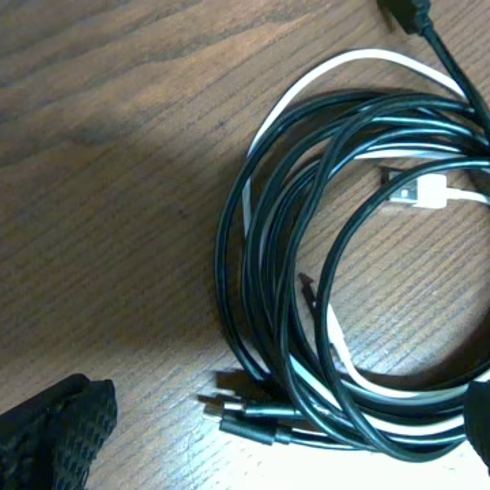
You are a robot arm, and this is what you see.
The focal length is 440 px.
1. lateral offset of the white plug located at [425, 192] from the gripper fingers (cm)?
5.5 centimeters to the right
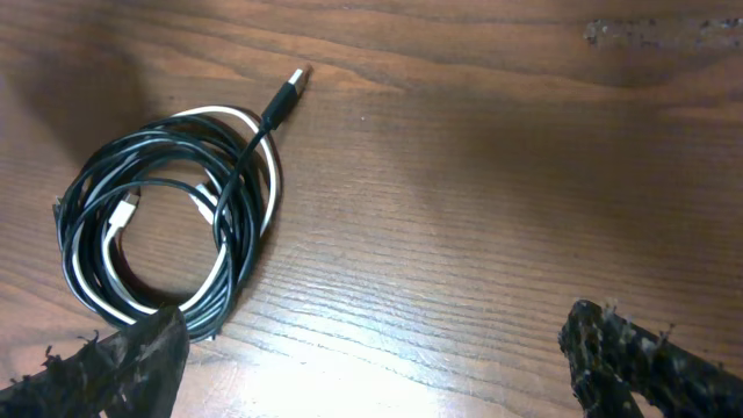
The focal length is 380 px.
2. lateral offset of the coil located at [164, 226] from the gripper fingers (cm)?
14.0 centimeters to the left
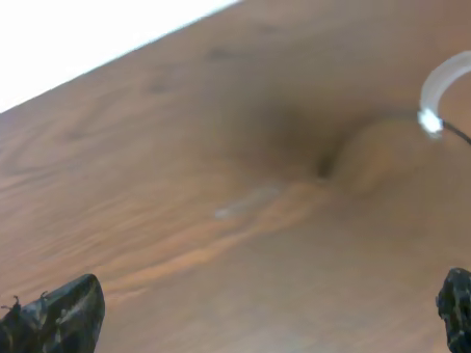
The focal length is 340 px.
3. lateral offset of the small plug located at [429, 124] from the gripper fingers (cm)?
19.0 centimeters to the right
